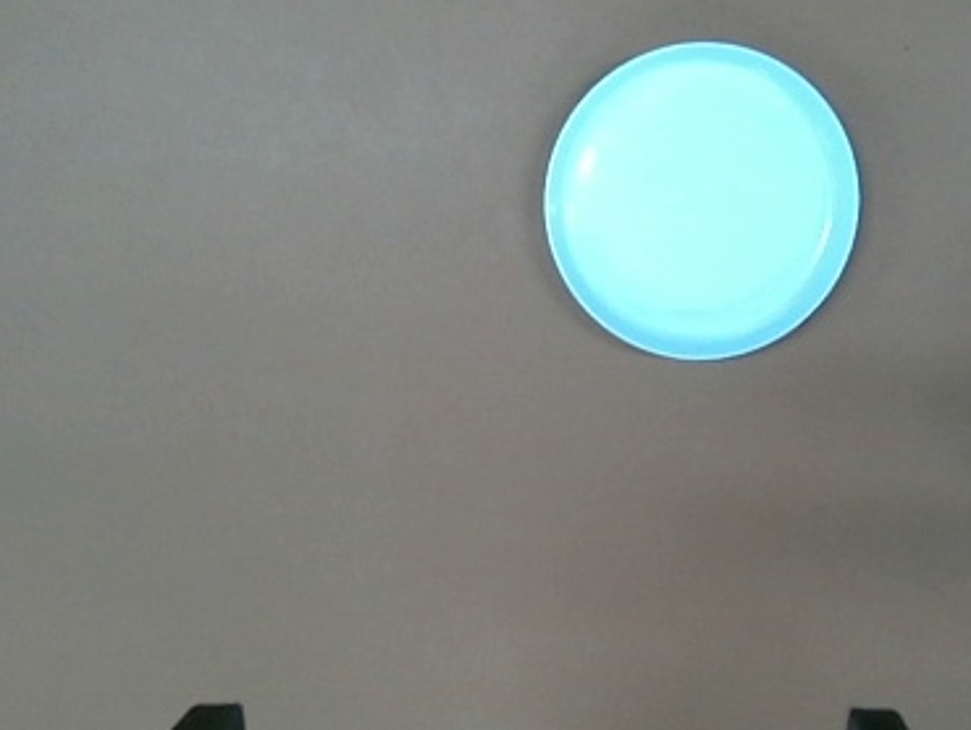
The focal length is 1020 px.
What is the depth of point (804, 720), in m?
0.67
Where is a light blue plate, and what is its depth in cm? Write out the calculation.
Pixel: (702, 171)
Edges: (590, 312), (813, 89)
Size in the image = √((813 - 590)² + (312 - 89)²) = 315 px
True size ≈ 18.5 cm
Depth = focal length · true size / size in the image = 1020 · 18.5 / 315 = 59.9 cm
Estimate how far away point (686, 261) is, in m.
0.62
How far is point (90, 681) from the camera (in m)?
0.68
